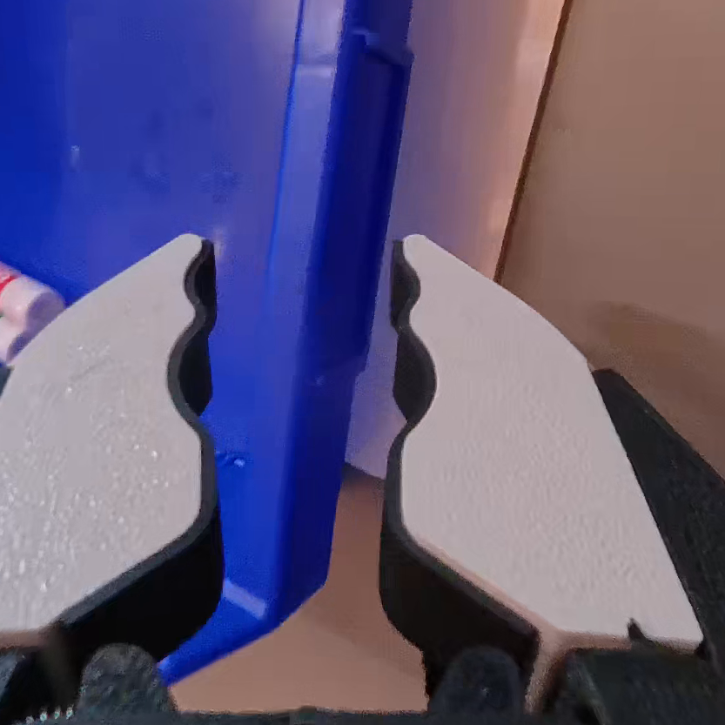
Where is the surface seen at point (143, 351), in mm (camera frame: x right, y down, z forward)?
(-31, -3, 95)

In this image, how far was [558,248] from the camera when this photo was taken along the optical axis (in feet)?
0.59

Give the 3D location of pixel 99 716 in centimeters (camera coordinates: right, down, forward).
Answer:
(-2.0, 2.6, 5.5)

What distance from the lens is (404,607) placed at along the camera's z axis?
79 millimetres

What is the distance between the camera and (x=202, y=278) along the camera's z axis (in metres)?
0.12

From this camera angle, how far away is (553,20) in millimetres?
170

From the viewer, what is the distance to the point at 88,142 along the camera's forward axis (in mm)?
253

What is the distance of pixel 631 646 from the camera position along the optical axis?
0.222ft

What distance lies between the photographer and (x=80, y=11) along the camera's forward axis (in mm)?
244

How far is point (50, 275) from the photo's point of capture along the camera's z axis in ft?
0.90

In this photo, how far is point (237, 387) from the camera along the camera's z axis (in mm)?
238
